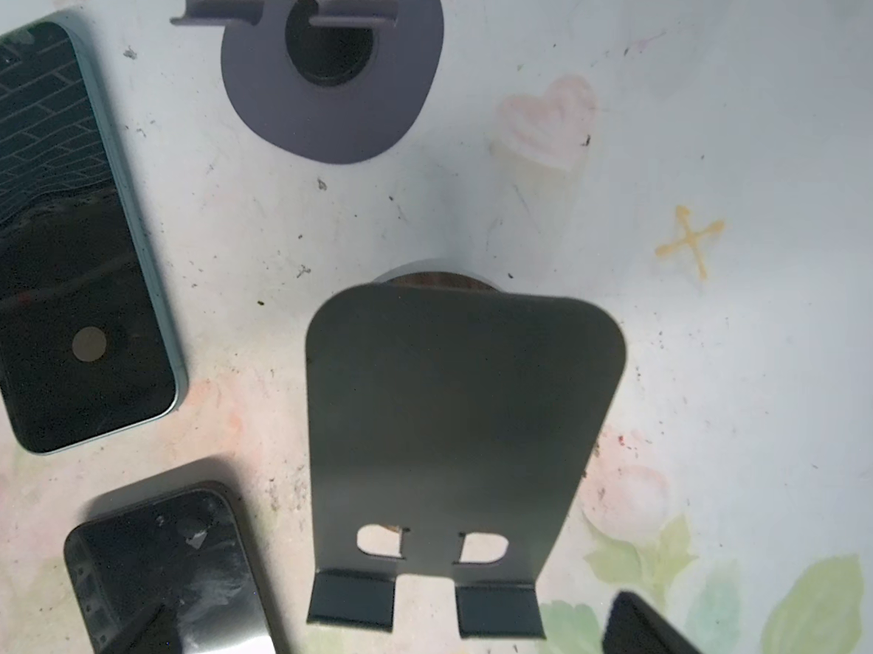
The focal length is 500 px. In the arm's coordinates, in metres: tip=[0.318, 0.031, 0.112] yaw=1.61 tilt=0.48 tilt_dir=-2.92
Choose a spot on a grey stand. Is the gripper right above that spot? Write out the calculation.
Grey stand: pixel (463, 386)
Where the gripper would land: (395, 534)
Gap right in the picture: about 0.017 m
Gap up in the picture: about 0.040 m
Picture right, in the arm's axes = (cos(yaw), sin(yaw)) = (cos(1.61), sin(1.61)) = (-0.039, 0.999)
Picture up, in the arm's axes = (-sin(yaw), cos(yaw)) = (-0.999, -0.039)
Move = gap right * picture right + gap up * picture up = 0.017 * (-0.039, 0.999) + 0.040 * (-0.999, -0.039) = (-0.041, 0.015) m
Target = tip + move = (0.318, 0.031) + (-0.041, 0.015) = (0.277, 0.046) m
Distance to move = sqrt((-0.041)^2 + 0.015^2) = 0.044 m
Lined up (within 0.02 m)? 0.044 >= 0.02, so no
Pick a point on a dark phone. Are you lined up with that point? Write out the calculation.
Dark phone: pixel (163, 552)
Where the gripper would land: (395, 534)
Gap right in the picture: about -0.092 m
Gap up in the picture: about -0.025 m
Picture right, in the arm's axes = (cos(yaw), sin(yaw)) = (cos(1.61), sin(1.61)) = (-0.039, 0.999)
Picture up, in the arm's axes = (-sin(yaw), cos(yaw)) = (-0.999, -0.039)
Move = gap right * picture right + gap up * picture up = -0.092 * (-0.039, 0.999) + (-0.025) * (-0.999, -0.039) = (0.029, -0.091) m
Target = tip + move = (0.318, 0.031) + (0.029, -0.091) = (0.347, -0.060) m
Distance to move = sqrt(0.029^2 + (-0.091)^2) = 0.096 m
Lined up (within 0.02 m)? 0.096 >= 0.02, so no
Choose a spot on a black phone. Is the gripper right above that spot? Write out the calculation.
Black phone: pixel (15, 131)
Where the gripper would land: (395, 534)
Gap right in the picture: about -0.148 m
Gap up in the picture: about 0.127 m
Picture right, in the arm's axes = (cos(yaw), sin(yaw)) = (cos(1.61), sin(1.61)) = (-0.039, 0.999)
Picture up, in the arm's axes = (-sin(yaw), cos(yaw)) = (-0.999, -0.039)
Move = gap right * picture right + gap up * picture up = -0.148 * (-0.039, 0.999) + 0.127 * (-0.999, -0.039) = (-0.121, -0.153) m
Target = tip + move = (0.318, 0.031) + (-0.121, -0.153) = (0.197, -0.122) m
Distance to move = sqrt((-0.121)^2 + (-0.153)^2) = 0.195 m
Lined up (within 0.02 m)? 0.195 >= 0.02, so no
